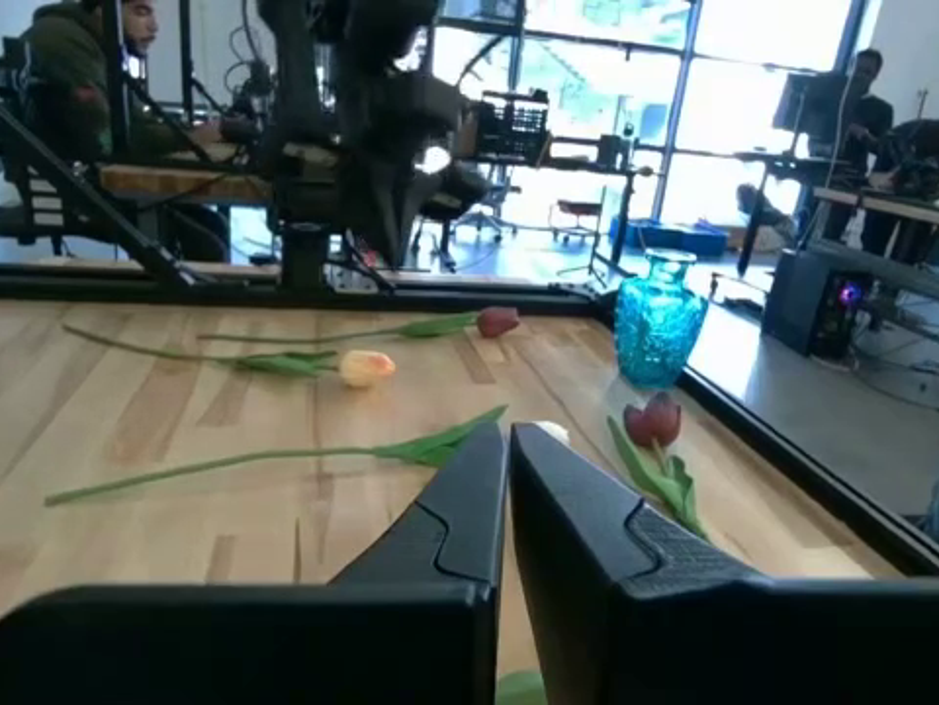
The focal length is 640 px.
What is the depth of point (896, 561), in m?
0.387
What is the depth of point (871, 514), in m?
0.415
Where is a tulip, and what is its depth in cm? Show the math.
Location: (368, 365)
Edges: (339, 369), (394, 369)
Apparent size = 394 − 339 = 55 px
Actual size ≈ 4.8 cm
Distance = focal length × actual size / apparent size = 640 × 4.8 / 55 = 55.9 cm
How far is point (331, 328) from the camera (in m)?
0.685
